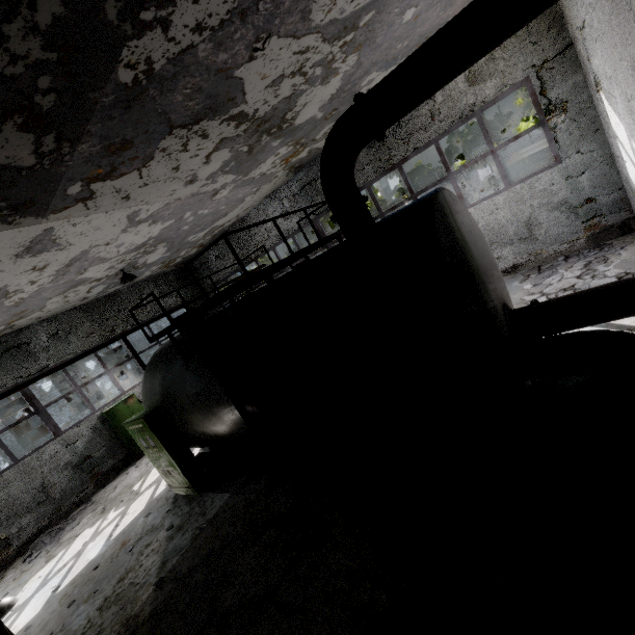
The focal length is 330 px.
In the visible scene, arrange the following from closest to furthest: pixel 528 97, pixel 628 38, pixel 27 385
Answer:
pixel 628 38
pixel 27 385
pixel 528 97

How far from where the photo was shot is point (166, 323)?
4210 centimetres

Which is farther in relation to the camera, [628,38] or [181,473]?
[181,473]

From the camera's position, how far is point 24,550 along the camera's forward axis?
36.9 feet

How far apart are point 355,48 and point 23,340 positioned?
49.1 feet

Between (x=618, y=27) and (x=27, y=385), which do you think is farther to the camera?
(x=27, y=385)

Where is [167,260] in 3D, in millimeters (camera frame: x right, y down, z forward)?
(-6966, -2657, 15604)

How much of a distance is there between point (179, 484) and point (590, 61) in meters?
14.1

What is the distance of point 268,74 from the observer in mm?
5900

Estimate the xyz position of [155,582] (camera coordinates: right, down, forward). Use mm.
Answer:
(-3008, 4928, 6190)

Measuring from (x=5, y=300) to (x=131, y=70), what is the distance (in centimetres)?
864

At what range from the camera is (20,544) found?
1123 centimetres

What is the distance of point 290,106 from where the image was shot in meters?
7.52

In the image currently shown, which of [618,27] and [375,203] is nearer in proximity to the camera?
[618,27]

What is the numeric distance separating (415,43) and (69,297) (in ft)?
45.3

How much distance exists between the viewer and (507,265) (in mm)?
11014

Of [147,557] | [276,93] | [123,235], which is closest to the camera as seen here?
[276,93]

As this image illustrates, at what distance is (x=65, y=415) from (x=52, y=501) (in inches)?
974

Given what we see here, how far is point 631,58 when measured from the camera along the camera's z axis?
201 inches

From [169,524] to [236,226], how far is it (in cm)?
1226

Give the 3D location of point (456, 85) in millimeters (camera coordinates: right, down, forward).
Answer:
(4064, -6746, 9676)

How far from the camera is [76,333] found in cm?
1424

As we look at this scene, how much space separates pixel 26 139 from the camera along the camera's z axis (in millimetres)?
4397
